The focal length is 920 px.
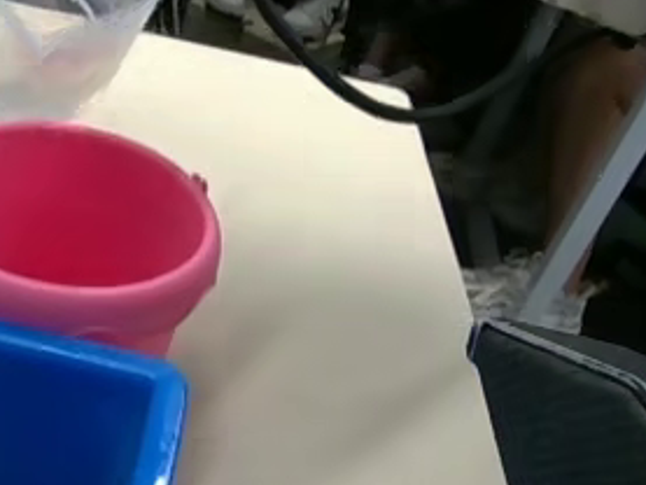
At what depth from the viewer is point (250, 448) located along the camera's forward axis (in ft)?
1.126

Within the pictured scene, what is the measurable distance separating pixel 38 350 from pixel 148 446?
44mm

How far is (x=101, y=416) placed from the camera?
251mm

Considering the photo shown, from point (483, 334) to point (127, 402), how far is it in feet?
0.556

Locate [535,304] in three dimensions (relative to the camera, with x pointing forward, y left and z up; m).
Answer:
(1.390, -0.295, -0.093)

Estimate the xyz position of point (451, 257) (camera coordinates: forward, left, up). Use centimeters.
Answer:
(50.1, -6.4, -0.9)

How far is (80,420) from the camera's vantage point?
25.1cm

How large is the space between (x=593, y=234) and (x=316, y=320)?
96.7 cm

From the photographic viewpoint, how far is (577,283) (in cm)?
151.8

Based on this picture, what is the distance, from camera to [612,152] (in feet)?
4.135

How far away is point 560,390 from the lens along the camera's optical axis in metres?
0.084

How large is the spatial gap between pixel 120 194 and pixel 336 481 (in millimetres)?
133

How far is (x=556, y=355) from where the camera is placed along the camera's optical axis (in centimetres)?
8.6

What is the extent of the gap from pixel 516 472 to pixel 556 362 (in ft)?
0.045

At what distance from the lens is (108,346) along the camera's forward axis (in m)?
0.259

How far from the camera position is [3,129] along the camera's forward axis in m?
0.309

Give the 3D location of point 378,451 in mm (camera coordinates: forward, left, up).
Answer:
(363, -20, -82)
